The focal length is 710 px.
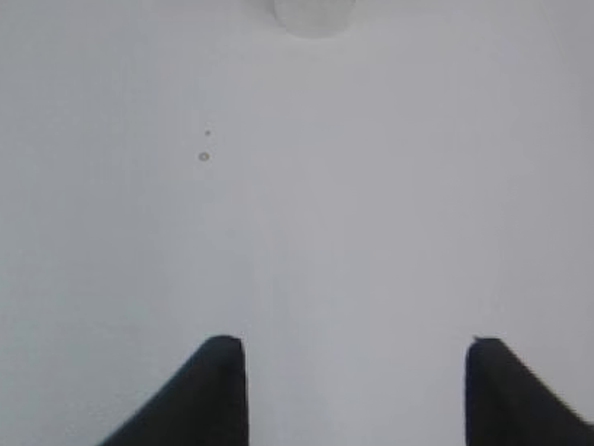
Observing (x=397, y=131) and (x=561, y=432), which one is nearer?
(x=561, y=432)

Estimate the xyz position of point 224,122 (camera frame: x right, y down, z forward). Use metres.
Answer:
(-0.044, -0.061, 0.438)

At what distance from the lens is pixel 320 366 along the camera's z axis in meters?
0.36

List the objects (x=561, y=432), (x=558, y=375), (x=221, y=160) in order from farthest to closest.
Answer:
(x=221, y=160)
(x=558, y=375)
(x=561, y=432)

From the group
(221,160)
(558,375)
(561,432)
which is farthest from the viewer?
(221,160)

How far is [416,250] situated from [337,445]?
0.11 m

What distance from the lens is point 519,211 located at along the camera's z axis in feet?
1.33

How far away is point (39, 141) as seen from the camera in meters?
0.43

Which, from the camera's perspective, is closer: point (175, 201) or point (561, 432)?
point (561, 432)

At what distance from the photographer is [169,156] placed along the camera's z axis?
42.5 cm

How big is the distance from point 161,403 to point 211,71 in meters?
0.38

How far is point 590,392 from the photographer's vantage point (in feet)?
1.16

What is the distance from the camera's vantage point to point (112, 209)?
40.6cm

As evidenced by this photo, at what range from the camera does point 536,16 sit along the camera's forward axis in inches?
19.16

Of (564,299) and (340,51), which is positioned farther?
(340,51)

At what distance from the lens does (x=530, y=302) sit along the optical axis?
37.8cm

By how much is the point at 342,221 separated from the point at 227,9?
182 millimetres

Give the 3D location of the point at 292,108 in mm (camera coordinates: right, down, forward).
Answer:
(-3, -72, 444)

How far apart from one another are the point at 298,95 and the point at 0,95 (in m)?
0.18

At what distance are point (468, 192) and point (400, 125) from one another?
61mm

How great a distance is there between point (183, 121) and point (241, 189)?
61mm

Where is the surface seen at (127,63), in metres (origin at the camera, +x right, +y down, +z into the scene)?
(-0.107, -0.102, 0.461)

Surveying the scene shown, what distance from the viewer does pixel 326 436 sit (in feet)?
1.13
